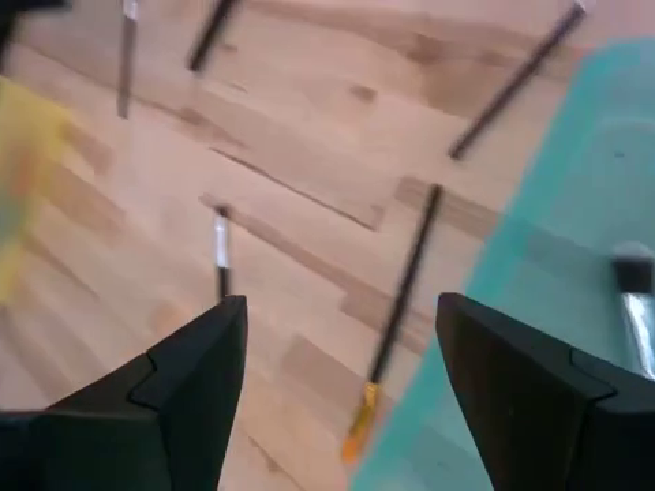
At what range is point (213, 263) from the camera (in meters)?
0.36

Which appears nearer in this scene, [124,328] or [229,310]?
[229,310]

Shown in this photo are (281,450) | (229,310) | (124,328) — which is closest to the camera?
(229,310)

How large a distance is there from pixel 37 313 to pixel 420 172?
42.5 cm

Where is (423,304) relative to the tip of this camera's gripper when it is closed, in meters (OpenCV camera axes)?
(0.053, 0.019, 0.168)

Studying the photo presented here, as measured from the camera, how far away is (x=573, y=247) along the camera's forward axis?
244 millimetres

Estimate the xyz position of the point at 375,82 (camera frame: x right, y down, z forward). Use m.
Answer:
(0.033, -0.113, 0.309)

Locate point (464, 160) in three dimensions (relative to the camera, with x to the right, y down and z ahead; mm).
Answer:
(84, -52, 275)

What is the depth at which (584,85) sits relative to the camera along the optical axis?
250mm

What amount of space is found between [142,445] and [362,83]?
299mm

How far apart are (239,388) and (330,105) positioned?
26.5 cm

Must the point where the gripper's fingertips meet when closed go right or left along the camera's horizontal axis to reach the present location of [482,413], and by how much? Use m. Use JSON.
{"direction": "right", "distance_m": 0.026}

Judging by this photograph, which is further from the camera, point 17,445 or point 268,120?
point 268,120

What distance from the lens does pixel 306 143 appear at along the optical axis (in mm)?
329

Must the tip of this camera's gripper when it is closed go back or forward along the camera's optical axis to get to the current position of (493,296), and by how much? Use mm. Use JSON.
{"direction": "forward", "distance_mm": 150}

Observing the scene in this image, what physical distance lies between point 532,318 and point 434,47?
7.12 inches

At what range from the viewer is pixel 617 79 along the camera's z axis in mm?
243

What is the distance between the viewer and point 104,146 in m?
0.44

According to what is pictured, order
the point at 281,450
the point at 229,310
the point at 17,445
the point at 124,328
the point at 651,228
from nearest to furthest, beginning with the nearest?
the point at 17,445, the point at 229,310, the point at 651,228, the point at 281,450, the point at 124,328

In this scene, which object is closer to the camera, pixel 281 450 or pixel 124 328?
pixel 281 450

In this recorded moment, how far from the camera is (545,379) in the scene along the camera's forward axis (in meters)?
0.07

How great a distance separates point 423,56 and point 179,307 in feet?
0.88

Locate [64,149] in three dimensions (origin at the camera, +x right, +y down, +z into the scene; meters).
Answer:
(-0.287, -0.105, 0.470)

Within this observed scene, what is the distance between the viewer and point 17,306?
47.8 cm

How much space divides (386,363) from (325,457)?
3.08 inches

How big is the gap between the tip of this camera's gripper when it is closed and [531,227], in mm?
184

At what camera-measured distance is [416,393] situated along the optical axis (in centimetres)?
27.4
